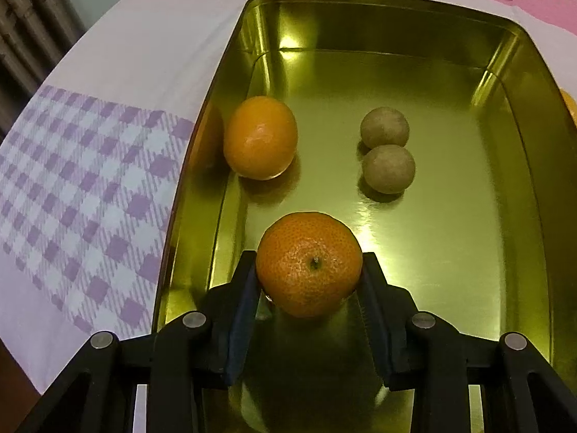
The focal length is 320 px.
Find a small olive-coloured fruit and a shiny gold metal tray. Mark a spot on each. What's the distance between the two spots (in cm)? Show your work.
Small olive-coloured fruit: at (390, 164), depth ≈ 14.0 cm
Shiny gold metal tray: at (496, 238), depth ≈ 14.1 cm
Difference across the image ≈ 7.1 cm
Depth difference = 14.1 - 14.0 = 0.1 cm
Total distance = √(difference across the image² + depth difference²) = √(7.1² + 0.1²) = 7.1 cm
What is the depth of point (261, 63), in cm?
19.3
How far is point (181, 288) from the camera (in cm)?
10.6
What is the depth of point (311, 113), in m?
0.18
